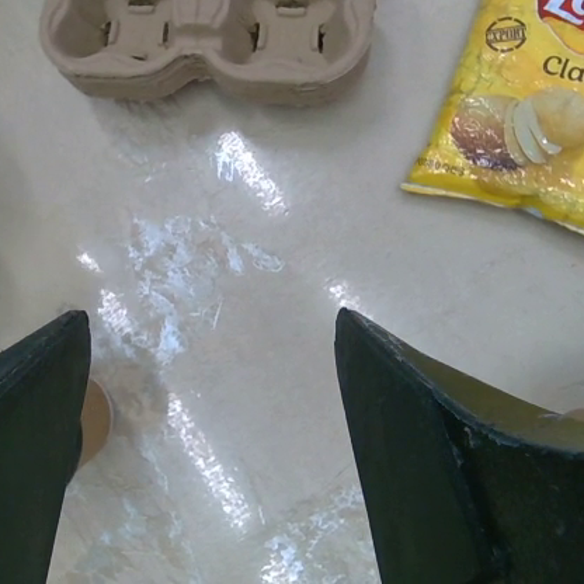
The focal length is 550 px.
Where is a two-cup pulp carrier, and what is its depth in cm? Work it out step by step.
Pixel: (208, 11)
Endpoints: (41, 16), (374, 16)
Size in the image = 374 − 41 = 333 px
Real size ≈ 21.3 cm
Distance = focal length × real size / size in the image = 550 × 21.3 / 333 = 35.2 cm
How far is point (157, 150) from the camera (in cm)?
41.6
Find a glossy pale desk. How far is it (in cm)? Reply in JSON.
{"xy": [177, 233], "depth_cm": 40.4}
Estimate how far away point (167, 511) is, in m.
0.38
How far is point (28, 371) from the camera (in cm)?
10.0
